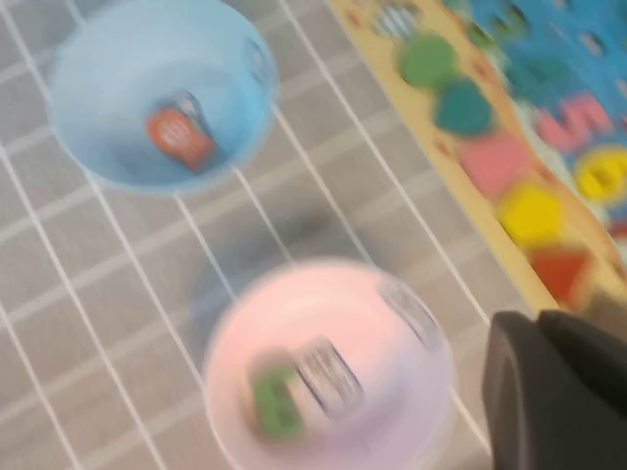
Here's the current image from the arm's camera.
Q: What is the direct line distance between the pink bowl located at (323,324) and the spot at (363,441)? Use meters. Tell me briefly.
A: Roughly 0.066 m.
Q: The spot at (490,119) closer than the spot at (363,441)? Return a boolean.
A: False
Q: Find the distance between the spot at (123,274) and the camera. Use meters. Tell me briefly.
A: Roughly 0.342 m.
